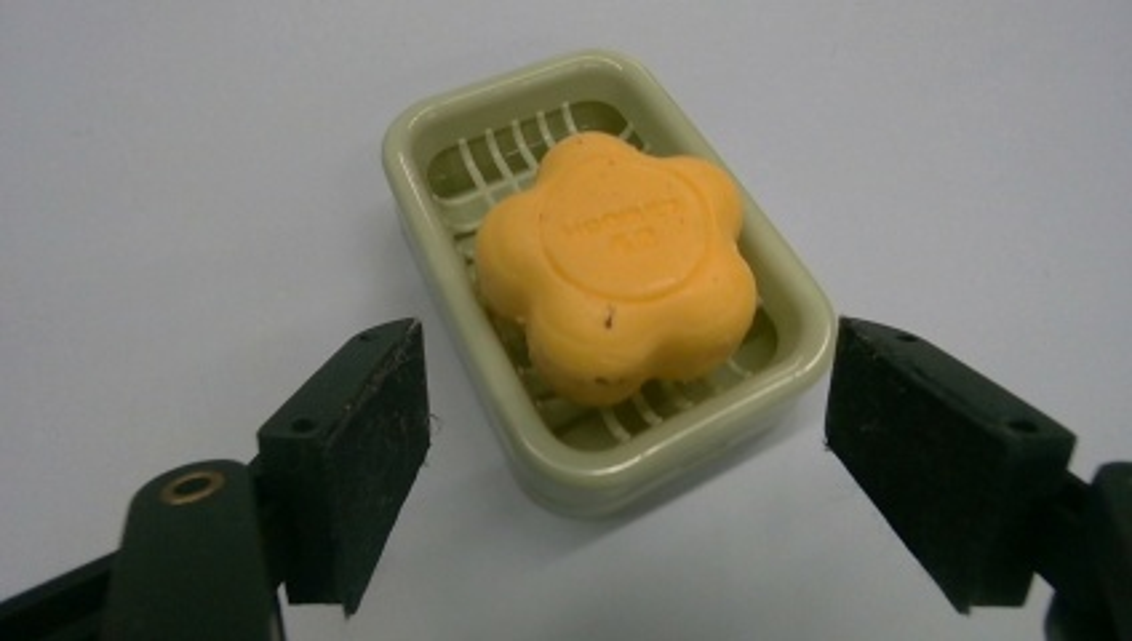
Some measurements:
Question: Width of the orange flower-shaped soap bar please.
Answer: About 0.064 m.

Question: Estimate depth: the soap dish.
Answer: About 0.123 m.

